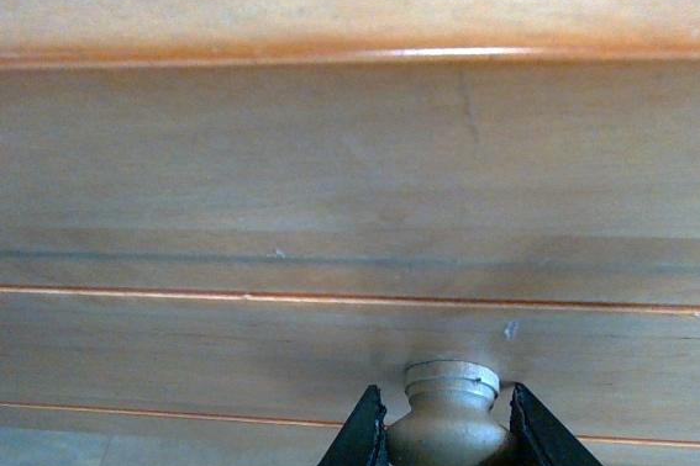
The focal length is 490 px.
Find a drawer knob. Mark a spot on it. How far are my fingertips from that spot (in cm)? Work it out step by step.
Where the fingertips would meet: pixel (434, 398), depth ≈ 10.0 cm
Drawer knob: pixel (451, 423), depth ≈ 8.5 cm
Forward = object depth - fingertip depth = 8.5 - 10.0 = -1.5 cm
Right of the fingertips ≈ 0.2 cm
Down from the fingertips ≈ 0.1 cm
Straight-line distance = √(forward² + right² + down²) = √((-1.5)² + 0.2² + 0.1²) = 1.5 cm
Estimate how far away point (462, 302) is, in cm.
7.1
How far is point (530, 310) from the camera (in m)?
0.07
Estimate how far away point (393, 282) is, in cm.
6.9
